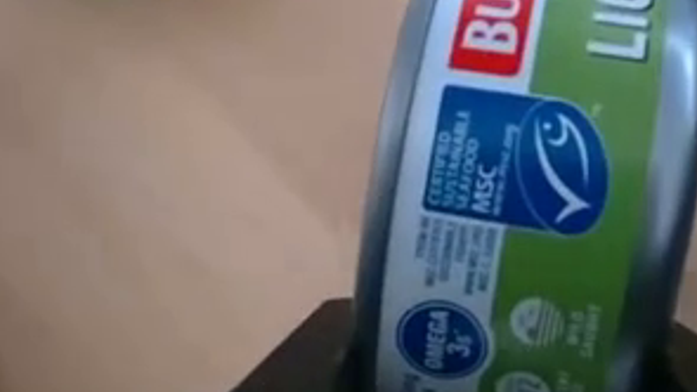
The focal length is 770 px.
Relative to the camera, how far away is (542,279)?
0.267 feet

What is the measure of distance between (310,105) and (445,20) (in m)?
0.10

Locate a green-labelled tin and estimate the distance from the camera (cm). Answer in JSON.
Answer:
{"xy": [535, 183], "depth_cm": 8.1}

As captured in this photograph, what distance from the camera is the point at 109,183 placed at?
0.20 metres

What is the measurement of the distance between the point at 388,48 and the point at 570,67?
0.10 m

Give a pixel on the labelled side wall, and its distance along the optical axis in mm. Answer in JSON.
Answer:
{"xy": [499, 383], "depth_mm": 86}

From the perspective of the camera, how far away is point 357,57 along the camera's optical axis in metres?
0.18

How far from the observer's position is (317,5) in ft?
0.61

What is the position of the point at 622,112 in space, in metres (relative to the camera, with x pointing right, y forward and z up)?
(0.029, 0.080, 0.009)

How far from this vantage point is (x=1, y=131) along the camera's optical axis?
0.22m

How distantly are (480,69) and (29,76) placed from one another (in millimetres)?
166

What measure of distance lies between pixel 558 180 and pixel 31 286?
166 millimetres

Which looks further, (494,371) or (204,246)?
(204,246)

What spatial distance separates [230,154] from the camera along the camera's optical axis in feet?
0.63

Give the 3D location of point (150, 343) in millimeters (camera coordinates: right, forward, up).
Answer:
(-48, 193, -36)

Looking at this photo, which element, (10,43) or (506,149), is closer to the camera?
(506,149)

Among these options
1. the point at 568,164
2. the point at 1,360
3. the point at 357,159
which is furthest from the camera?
the point at 1,360

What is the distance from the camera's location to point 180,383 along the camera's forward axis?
188 mm

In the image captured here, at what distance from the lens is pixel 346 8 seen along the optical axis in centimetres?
18.5
